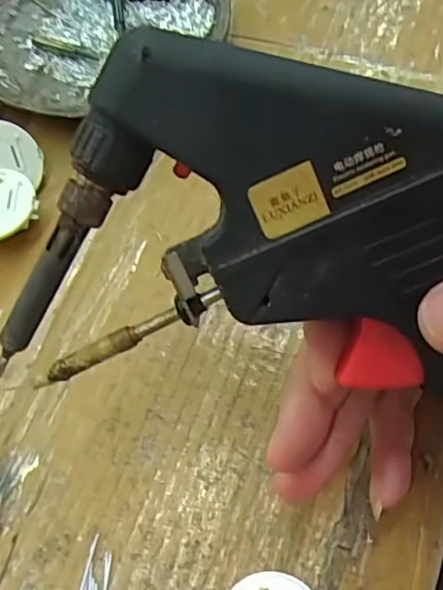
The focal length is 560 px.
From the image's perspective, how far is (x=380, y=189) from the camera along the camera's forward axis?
0.137 m

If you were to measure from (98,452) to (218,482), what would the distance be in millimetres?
51

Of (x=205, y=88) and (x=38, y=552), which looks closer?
(x=205, y=88)

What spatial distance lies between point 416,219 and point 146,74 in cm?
7.3

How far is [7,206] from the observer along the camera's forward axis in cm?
26.3

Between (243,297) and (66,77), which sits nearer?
(243,297)

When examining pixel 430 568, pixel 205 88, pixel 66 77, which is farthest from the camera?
pixel 66 77

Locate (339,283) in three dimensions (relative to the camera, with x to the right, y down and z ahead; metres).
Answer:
(0.031, -0.003, 0.144)

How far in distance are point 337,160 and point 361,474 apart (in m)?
0.128

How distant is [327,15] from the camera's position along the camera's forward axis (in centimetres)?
32.3

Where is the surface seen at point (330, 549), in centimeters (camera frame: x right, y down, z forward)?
(4.0, 9.4, 19.9)

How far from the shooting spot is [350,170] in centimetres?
13.6

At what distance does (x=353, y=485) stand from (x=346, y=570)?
1.18 inches

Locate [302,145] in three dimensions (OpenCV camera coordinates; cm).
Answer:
(2.0, -3.6, 13.5)

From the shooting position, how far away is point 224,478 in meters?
0.214

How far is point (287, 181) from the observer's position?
13.7 centimetres

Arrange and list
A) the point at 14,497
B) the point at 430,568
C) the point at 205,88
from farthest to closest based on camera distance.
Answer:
the point at 14,497 > the point at 430,568 > the point at 205,88

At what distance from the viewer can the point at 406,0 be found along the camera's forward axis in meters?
0.319

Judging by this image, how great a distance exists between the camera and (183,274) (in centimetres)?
14.9

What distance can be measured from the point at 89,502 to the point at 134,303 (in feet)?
0.284

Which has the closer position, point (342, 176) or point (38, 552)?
point (342, 176)

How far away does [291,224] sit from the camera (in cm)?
14.0
